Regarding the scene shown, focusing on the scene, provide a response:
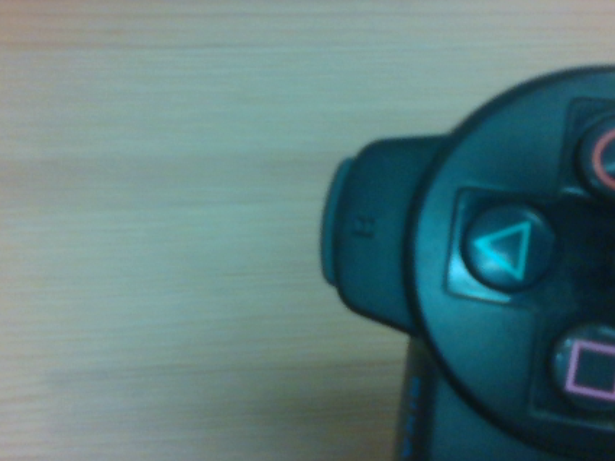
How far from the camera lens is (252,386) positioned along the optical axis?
22.6cm

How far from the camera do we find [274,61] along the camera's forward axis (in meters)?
0.230

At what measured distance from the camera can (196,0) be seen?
0.230 metres

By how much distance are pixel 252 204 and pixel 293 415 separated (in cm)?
5.5

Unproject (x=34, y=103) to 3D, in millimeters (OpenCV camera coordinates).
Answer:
(-71, -33, 227)

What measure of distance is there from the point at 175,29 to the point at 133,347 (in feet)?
0.274

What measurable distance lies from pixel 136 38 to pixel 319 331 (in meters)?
0.091

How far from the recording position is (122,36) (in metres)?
0.229

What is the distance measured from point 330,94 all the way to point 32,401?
0.358 feet

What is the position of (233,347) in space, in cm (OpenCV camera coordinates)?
(-1.9, 3.0, 22.5)

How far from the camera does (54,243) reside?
225 millimetres

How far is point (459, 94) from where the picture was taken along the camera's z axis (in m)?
0.232

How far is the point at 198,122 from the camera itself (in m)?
0.228

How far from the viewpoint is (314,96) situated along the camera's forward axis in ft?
0.754

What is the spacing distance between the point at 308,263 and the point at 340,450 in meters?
0.048

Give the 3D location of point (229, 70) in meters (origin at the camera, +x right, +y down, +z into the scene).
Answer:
(-0.021, -0.042, 0.230)

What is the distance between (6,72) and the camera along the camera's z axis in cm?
22.7

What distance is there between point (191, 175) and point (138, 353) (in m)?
0.047
